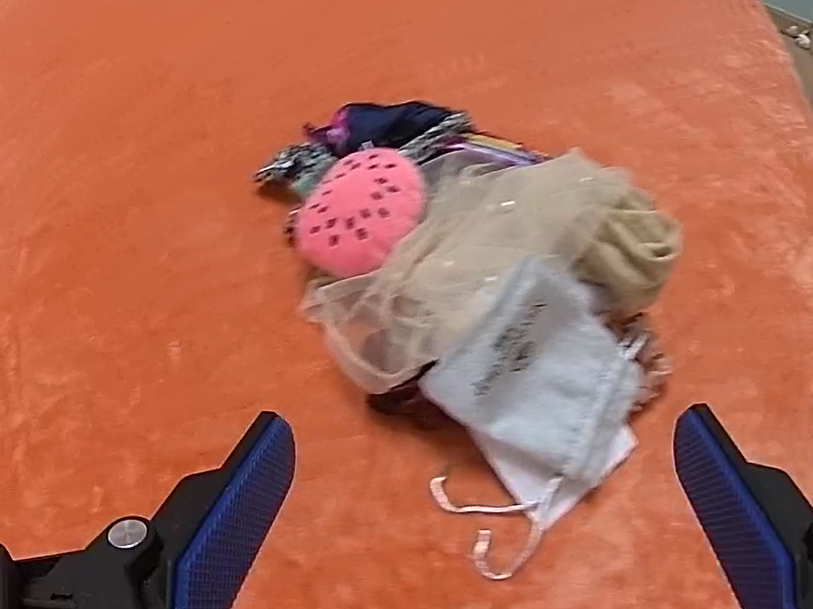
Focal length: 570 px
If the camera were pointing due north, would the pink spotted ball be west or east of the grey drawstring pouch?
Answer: west
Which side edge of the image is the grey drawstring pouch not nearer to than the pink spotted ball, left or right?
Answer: left
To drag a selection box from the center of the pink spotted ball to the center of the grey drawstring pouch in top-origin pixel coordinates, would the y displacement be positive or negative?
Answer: positive
